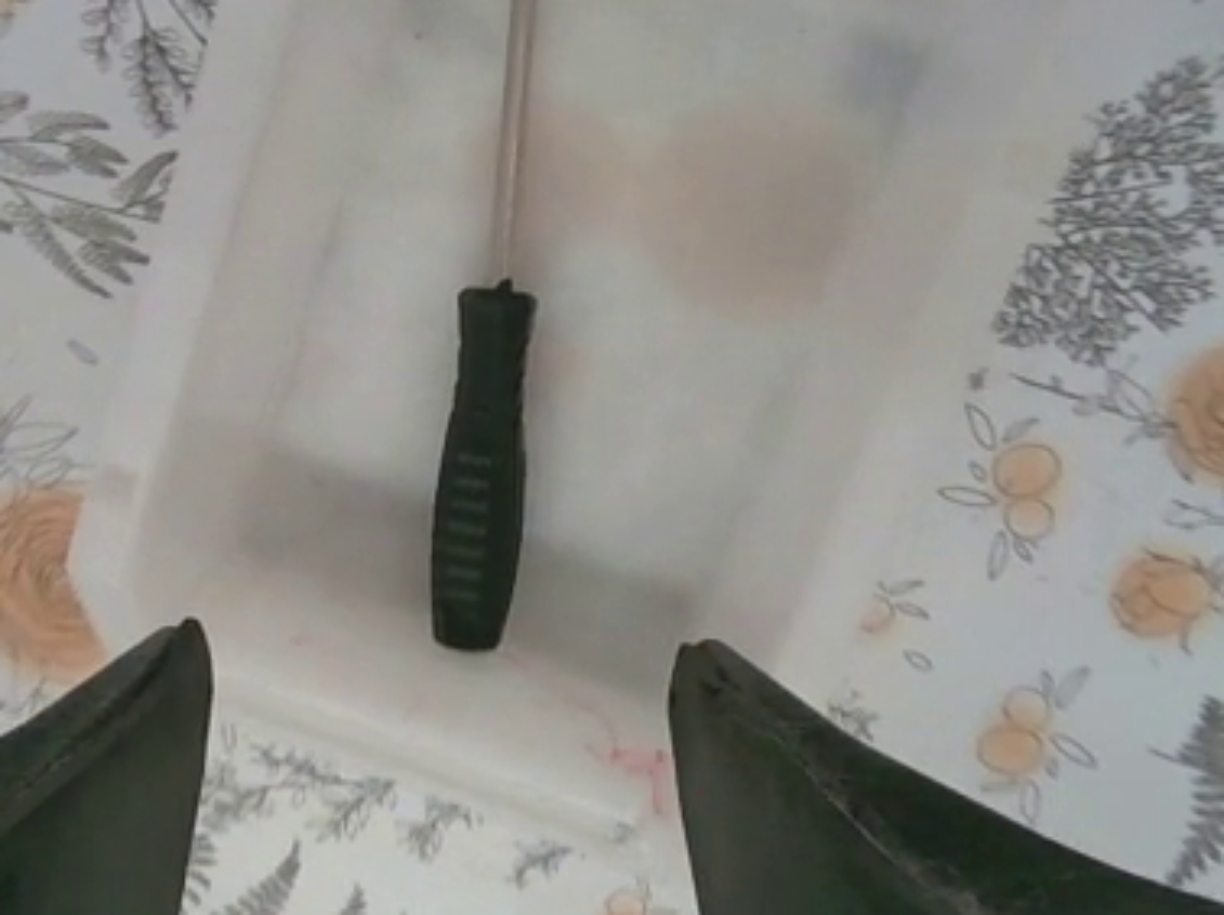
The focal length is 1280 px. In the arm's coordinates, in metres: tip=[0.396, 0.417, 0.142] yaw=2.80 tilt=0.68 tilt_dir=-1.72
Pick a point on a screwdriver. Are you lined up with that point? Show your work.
Screwdriver: pixel (488, 459)
Spot straight below the gripper: (530, 478)
Offset right in the image ~ -0.008 m
Offset up in the image ~ 0.006 m
Image right, in the arm's axes = (cos(yaw), sin(yaw)) = (cos(2.80), sin(2.80)) = (-0.942, 0.335)
Image up, in the arm's axes = (-sin(yaw), cos(yaw)) = (-0.335, -0.942)
Move = offset right * image right + offset up * image up = -0.008 * (-0.942, 0.335) + 0.006 * (-0.335, -0.942) = (0.006, -0.008) m
New position = tip + move = (0.396, 0.417) + (0.006, -0.008) = (0.402, 0.409) m
Distance to move = sqrt(0.006**2 + (-0.008)**2) = 0.010 m
Lined up (within 0.02 m)? 0.010 < 0.02, so yes
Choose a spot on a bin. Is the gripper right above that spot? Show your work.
Bin: pixel (254, 209)
Spot straight below the gripper: (530, 478)
Offset right in the image ~ -0.060 m
Offset up in the image ~ 0.054 m
Image right, in the arm's axes = (cos(yaw), sin(yaw)) = (cos(2.80), sin(2.80)) = (-0.942, 0.335)
Image up, in the arm's axes = (-sin(yaw), cos(yaw)) = (-0.335, -0.942)
Move = offset right * image right + offset up * image up = -0.060 * (-0.942, 0.335) + 0.054 * (-0.335, -0.942) = (0.038, -0.071) m
New position = tip + move = (0.396, 0.417) + (0.038, -0.071) = (0.434, 0.346) m
Distance to move = sqrt(0.038**2 + (-0.071)**2) = 0.081 m
Lined up (within 0.02 m)? 0.081 >= 0.02, so no
